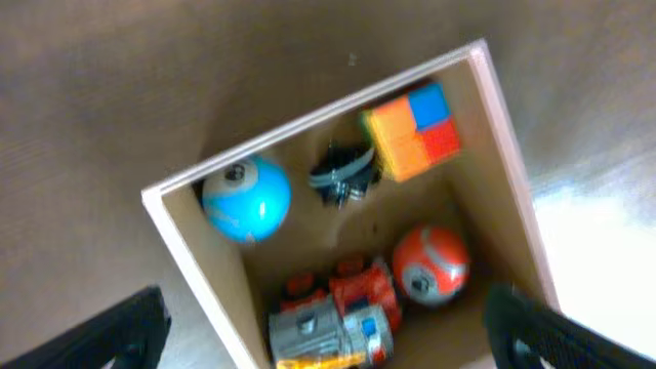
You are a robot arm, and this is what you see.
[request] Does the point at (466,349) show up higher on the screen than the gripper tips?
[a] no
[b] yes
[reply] a
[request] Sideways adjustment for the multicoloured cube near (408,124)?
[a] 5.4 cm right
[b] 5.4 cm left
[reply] a
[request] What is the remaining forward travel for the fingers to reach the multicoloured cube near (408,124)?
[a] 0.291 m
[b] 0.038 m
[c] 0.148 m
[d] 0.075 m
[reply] c
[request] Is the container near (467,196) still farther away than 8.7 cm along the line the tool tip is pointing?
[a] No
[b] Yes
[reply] b
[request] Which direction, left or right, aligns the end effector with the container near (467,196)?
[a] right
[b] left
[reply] a
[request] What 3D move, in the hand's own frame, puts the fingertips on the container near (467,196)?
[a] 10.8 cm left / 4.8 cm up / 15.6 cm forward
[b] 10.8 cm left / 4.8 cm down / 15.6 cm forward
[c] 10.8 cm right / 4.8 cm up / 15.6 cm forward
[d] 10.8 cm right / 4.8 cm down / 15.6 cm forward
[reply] d
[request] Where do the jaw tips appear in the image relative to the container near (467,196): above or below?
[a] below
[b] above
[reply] a
